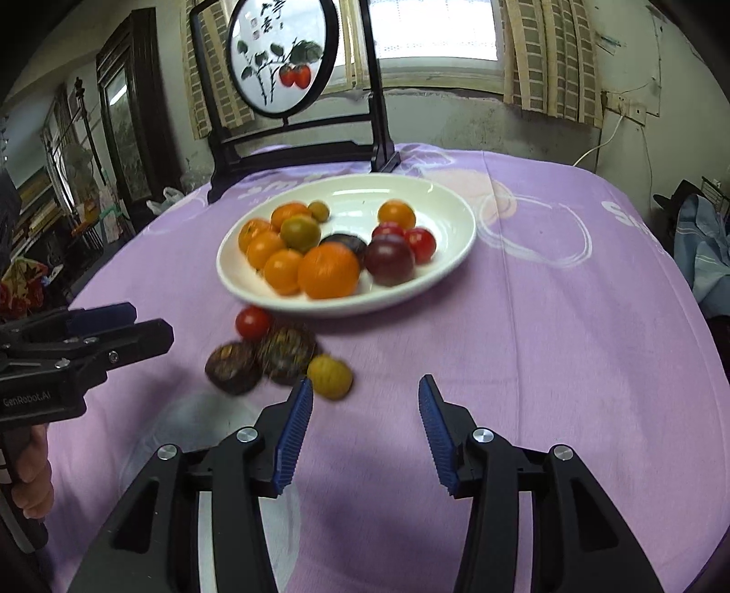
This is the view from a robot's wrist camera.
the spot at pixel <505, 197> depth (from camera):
30.8 cm
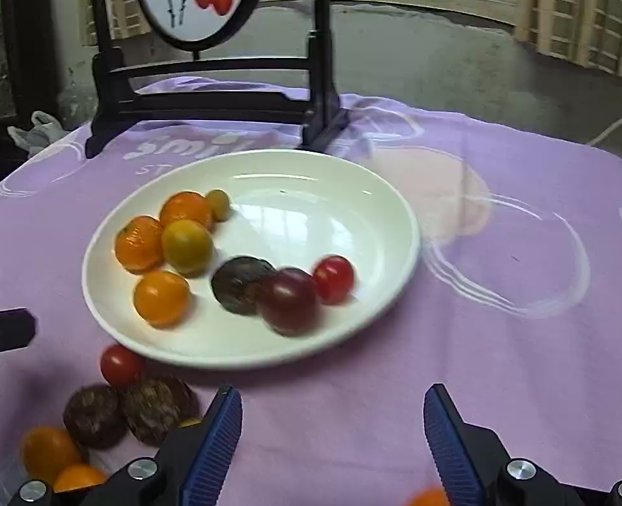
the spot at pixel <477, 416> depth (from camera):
19.5 cm
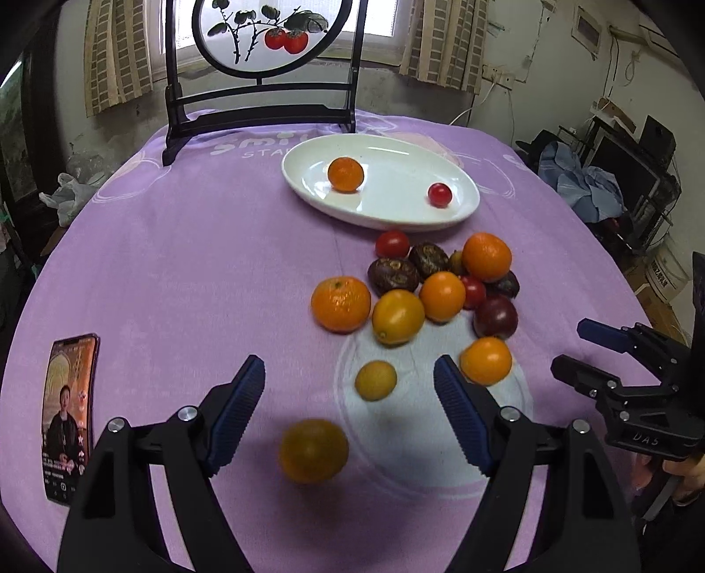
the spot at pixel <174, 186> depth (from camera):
30.9 cm
